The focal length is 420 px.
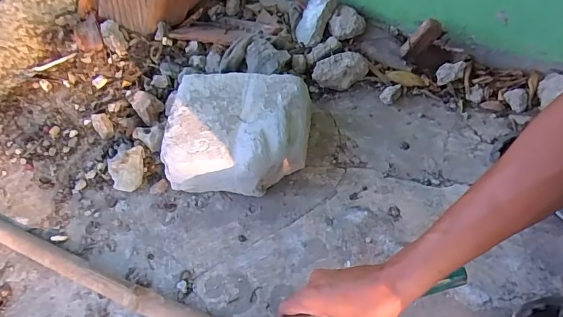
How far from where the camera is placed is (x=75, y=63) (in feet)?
3.142

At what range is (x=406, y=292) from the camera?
0.401 m

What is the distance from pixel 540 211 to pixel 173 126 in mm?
531

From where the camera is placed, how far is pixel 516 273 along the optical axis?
57.1 cm

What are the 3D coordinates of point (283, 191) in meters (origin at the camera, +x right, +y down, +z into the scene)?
(0.004, 0.056, 0.714)

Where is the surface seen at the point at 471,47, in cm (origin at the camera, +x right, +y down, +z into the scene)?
(36.7, -21.5, 82.1)

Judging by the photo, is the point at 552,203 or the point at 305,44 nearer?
the point at 552,203

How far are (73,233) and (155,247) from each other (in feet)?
0.502

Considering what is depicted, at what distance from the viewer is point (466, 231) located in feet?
1.261

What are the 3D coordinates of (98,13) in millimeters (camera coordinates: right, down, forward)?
(-431, -341, 999)

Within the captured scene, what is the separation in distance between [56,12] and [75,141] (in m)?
0.394

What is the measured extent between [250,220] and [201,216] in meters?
0.084

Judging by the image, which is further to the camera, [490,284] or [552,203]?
[490,284]

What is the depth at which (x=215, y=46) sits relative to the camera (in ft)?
2.976

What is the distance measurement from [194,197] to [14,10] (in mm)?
705

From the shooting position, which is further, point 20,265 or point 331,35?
point 331,35

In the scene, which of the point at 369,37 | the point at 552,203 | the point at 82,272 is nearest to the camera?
the point at 552,203

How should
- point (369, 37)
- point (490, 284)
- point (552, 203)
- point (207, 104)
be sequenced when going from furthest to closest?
point (369, 37), point (207, 104), point (490, 284), point (552, 203)

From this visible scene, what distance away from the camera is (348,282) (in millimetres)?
430

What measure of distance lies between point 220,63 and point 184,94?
0.157 meters

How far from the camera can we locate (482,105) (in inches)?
30.55

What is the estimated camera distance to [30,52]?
0.976 meters

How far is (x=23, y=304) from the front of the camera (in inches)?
25.39
